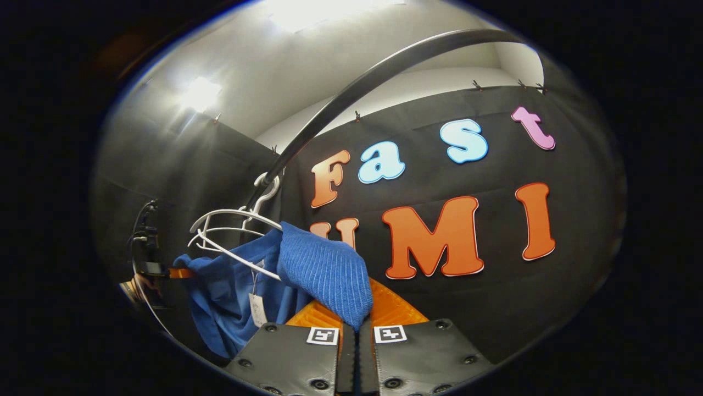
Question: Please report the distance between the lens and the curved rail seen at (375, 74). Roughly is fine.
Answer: 11 centimeters

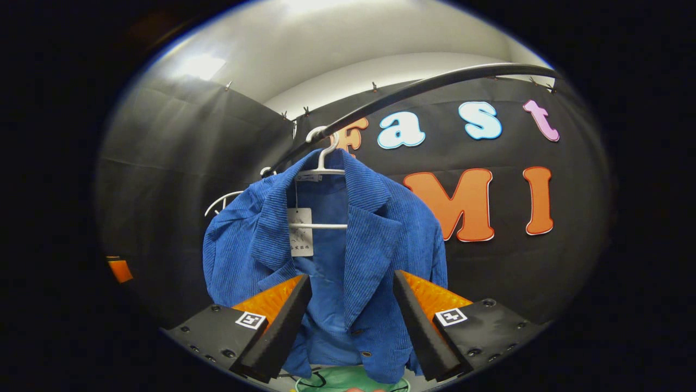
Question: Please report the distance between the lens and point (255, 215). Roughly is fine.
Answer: 28 centimeters

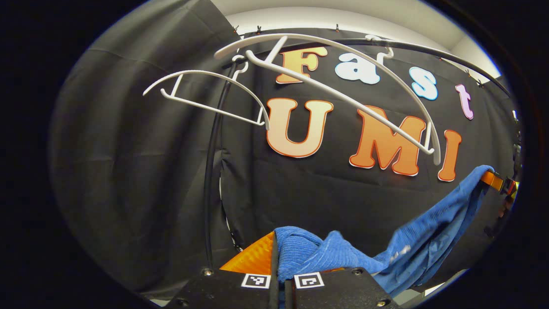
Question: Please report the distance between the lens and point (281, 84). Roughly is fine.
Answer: 73 centimeters

